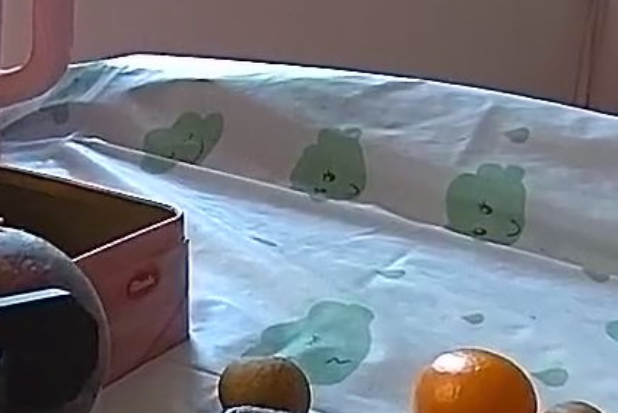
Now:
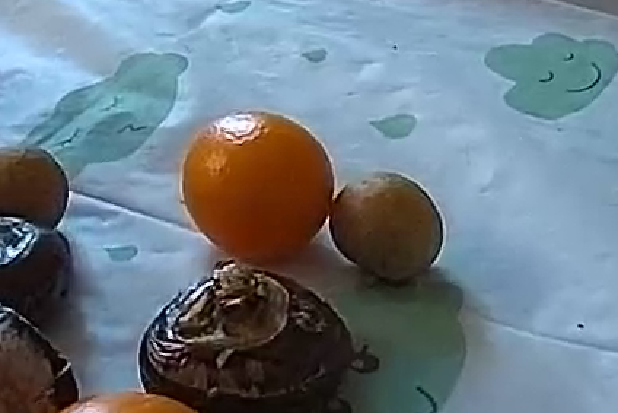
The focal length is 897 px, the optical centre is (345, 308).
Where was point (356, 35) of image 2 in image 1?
[500, 305]
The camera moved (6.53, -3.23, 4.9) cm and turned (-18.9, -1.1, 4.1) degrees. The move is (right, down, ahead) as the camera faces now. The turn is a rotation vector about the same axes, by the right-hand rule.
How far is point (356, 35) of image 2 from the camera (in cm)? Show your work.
In image 1: (500, 305)
Lens distortion: too large to triangulate
Depth by eye ~ 30.9 cm
